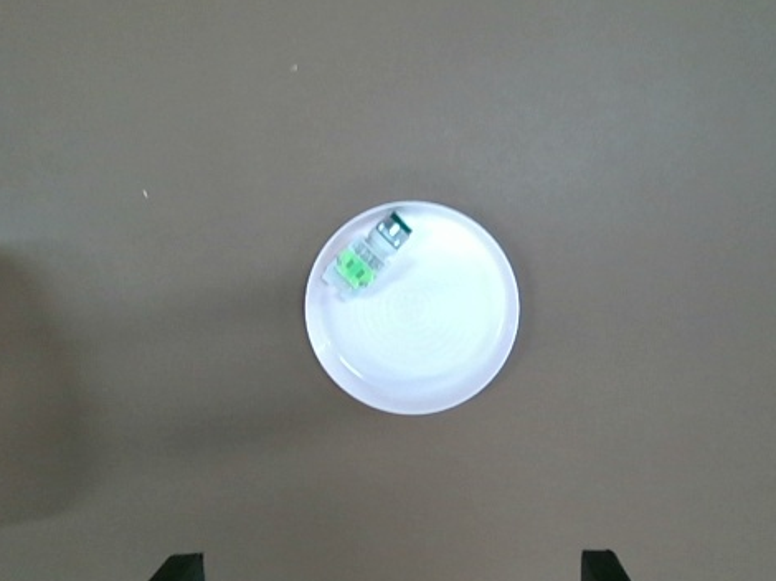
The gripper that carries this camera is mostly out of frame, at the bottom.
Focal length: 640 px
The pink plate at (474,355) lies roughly 41.2 centimeters from the fingertips.
